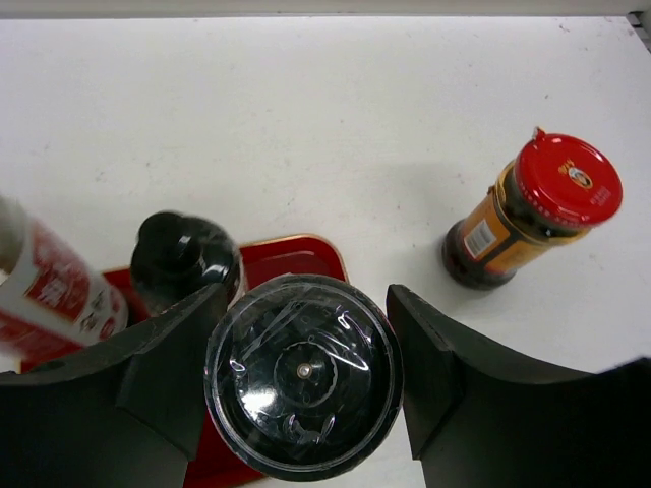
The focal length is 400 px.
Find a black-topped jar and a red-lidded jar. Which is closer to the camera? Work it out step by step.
Black-topped jar: pixel (303, 376), depth ≈ 12.1 cm
Red-lidded jar: pixel (559, 190), depth ≈ 23.0 cm
Compare the depths: 12.1 < 23.0
Closer to the camera: black-topped jar
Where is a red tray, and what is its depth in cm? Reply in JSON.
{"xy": [306, 253], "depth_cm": 33.4}
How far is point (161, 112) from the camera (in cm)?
38.7
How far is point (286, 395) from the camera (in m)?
0.12
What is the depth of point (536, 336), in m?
0.34
